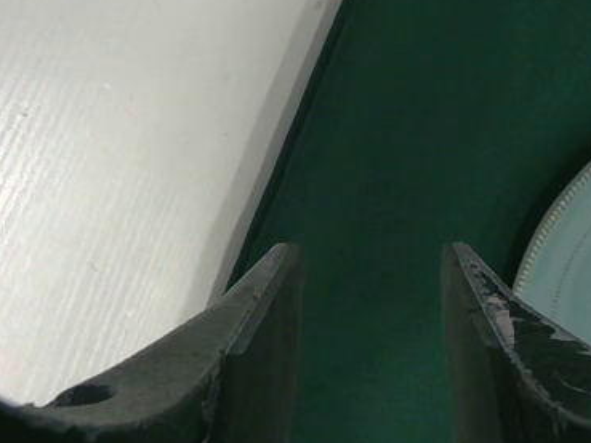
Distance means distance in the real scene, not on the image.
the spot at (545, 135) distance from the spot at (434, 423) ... 0.15 m
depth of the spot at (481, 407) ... 0.09 m
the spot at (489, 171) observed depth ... 0.32 m
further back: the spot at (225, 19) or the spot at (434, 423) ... the spot at (434, 423)
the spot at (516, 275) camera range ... 0.31 m
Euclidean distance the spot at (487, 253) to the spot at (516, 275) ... 0.02 m
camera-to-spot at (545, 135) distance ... 0.32 m
